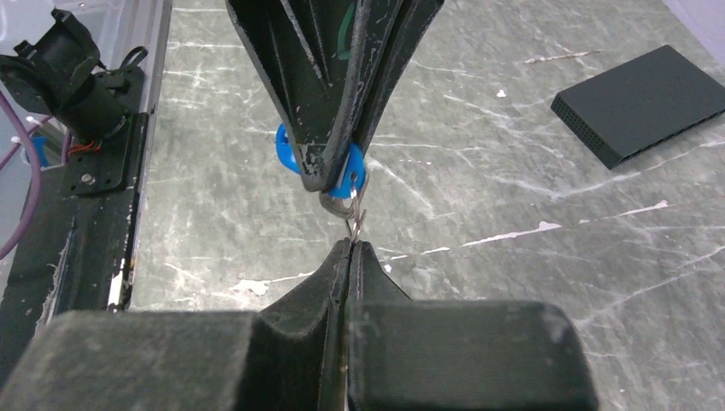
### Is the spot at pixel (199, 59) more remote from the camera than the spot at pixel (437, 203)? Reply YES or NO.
YES.

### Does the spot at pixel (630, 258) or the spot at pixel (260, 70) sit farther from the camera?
The spot at pixel (630, 258).

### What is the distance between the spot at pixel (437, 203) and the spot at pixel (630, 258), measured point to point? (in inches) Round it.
7 inches.

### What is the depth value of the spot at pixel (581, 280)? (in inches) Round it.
13 inches.

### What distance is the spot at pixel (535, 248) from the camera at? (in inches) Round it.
14 inches.

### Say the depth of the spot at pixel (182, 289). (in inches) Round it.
14 inches.

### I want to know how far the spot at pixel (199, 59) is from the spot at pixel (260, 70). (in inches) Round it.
18 inches.

